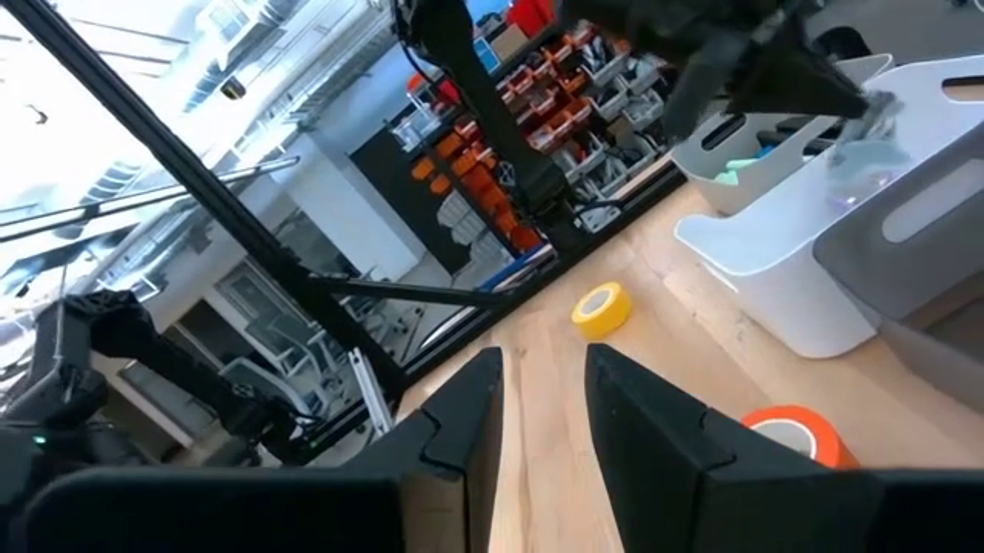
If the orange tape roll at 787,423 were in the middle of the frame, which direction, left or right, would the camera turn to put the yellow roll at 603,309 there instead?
left

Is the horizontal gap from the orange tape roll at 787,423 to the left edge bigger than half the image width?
yes

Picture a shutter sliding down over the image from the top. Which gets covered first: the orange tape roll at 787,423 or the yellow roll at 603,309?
the yellow roll

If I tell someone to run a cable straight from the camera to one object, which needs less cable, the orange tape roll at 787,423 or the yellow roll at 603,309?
the orange tape roll

